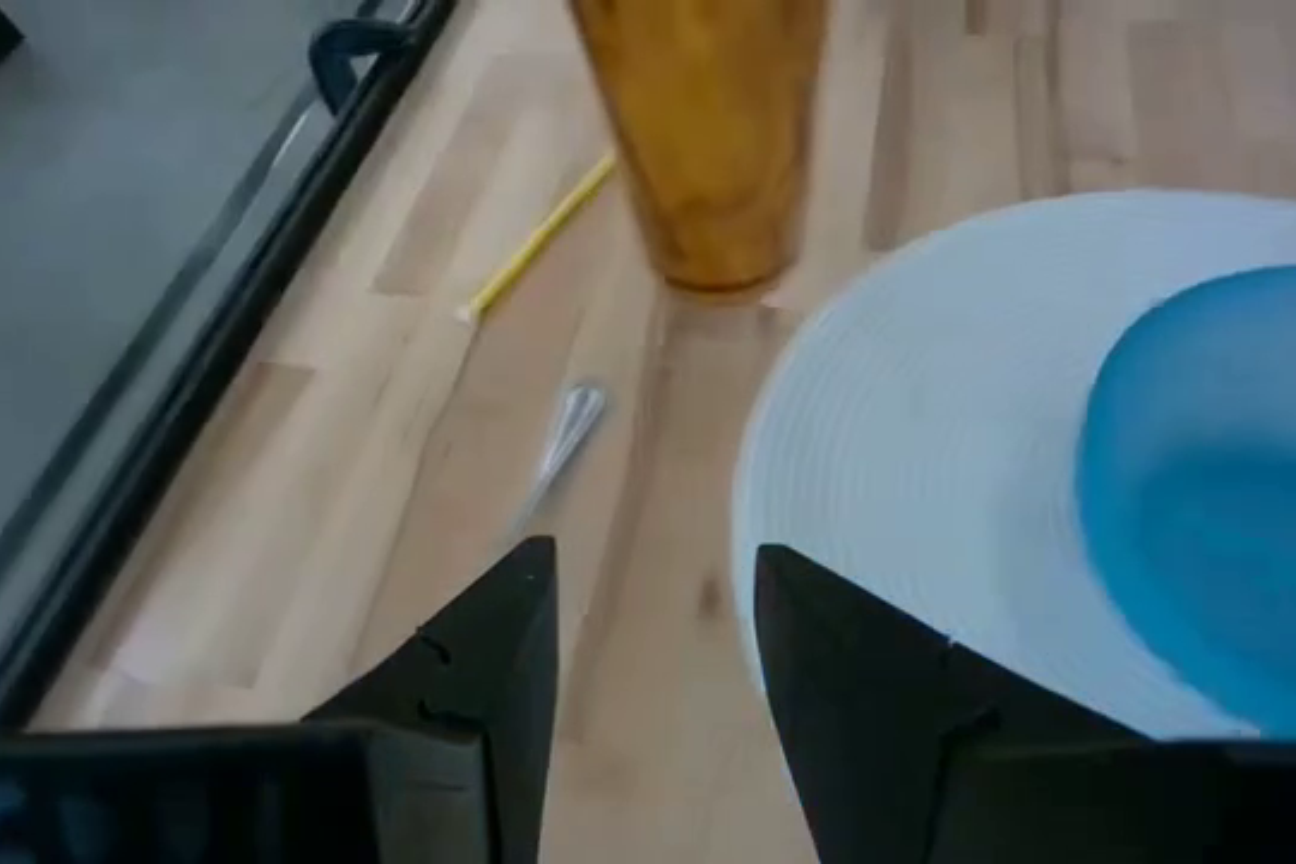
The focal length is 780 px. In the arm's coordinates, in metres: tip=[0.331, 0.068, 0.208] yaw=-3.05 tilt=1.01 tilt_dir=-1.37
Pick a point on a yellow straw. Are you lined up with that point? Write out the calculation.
Yellow straw: pixel (505, 277)
Going straight down, the gripper lands at: (721, 842)
Error right in the image ≈ -0.089 m
Error up in the image ≈ 0.275 m
Image right, in the arm's axes = (cos(yaw), sin(yaw)) = (cos(-3.05), sin(-3.05)) = (-0.996, -0.091)
Image up, in the arm's axes = (-sin(yaw), cos(yaw)) = (0.091, -0.996)
Move = error right * image right + error up * image up = -0.089 * (-0.996, -0.091) + 0.275 * (0.091, -0.996) = (0.114, -0.266) m
Goal = tip + move = (0.331, 0.068) + (0.114, -0.266) = (0.445, -0.198) m
Distance to move = sqrt(0.114^2 + (-0.266)^2) = 0.289 m
Lined up (within 0.02 m)? 0.289 >= 0.02, so no
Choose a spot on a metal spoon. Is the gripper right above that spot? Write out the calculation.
Metal spoon: pixel (584, 399)
Going straight down, the gripper lands at: (721, 842)
Error right in the image ≈ -0.047 m
Error up in the image ≈ 0.192 m
Image right, in the arm's axes = (cos(yaw), sin(yaw)) = (cos(-3.05), sin(-3.05)) = (-0.996, -0.091)
Image up, in the arm's axes = (-sin(yaw), cos(yaw)) = (0.091, -0.996)
Move = error right * image right + error up * image up = -0.047 * (-0.996, -0.091) + 0.192 * (0.091, -0.996) = (0.064, -0.187) m
Goal = tip + move = (0.331, 0.068) + (0.064, -0.187) = (0.395, -0.119) m
Distance to move = sqrt(0.064^2 + (-0.187)^2) = 0.198 m
Lined up (within 0.02 m)? 0.198 >= 0.02, so no
